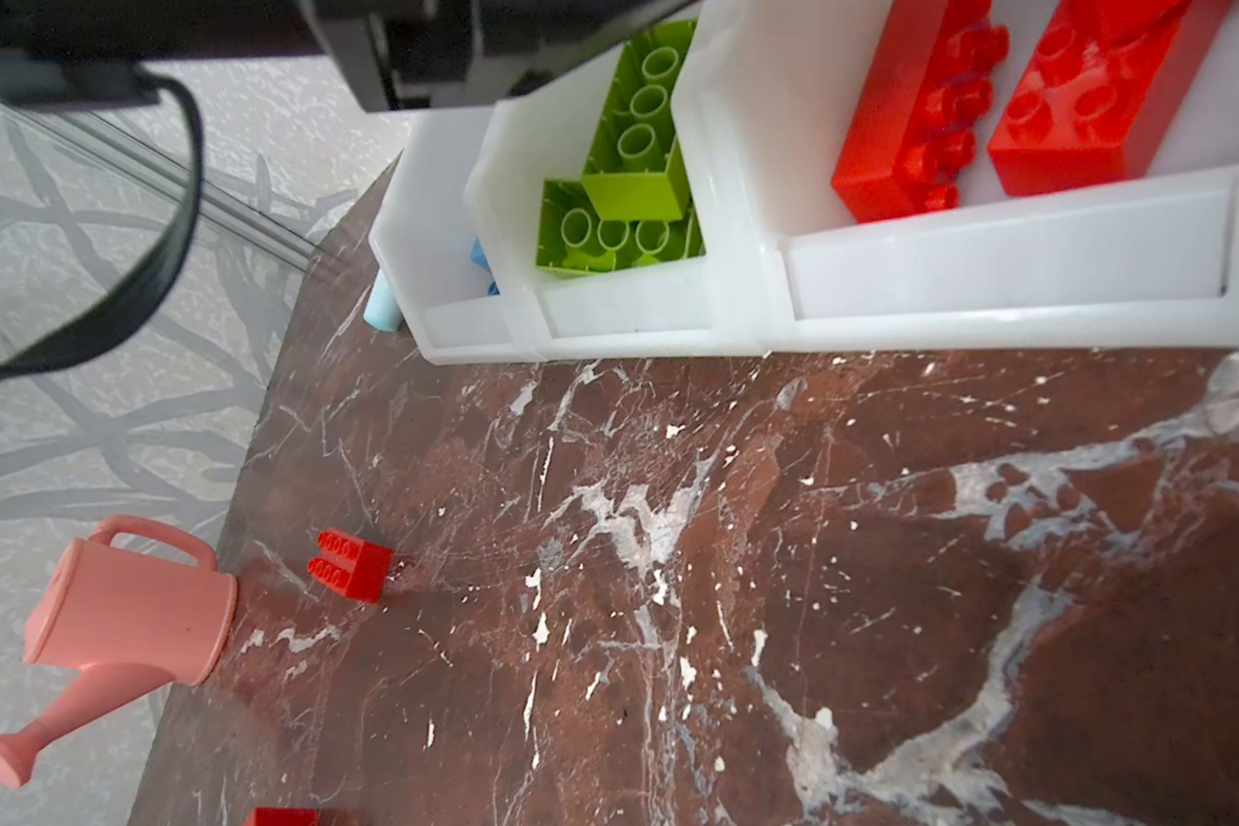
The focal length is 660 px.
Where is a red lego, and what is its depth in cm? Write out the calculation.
Position in the image: (1098, 95)
Edge pixels: (1038, 47), (1174, 115)
Size in the image = sqrt((1174 - 1038)**2 + (115 - 47)**2) = 152 px
True size ~ 3.5 cm
Depth = focal length * true size / size in the image = 660 * 3.5 / 152 = 15.2 cm
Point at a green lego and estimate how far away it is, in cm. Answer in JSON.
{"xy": [633, 164], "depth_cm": 21.5}
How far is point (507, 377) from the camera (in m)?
0.359
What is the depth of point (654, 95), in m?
0.221
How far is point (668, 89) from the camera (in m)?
0.222
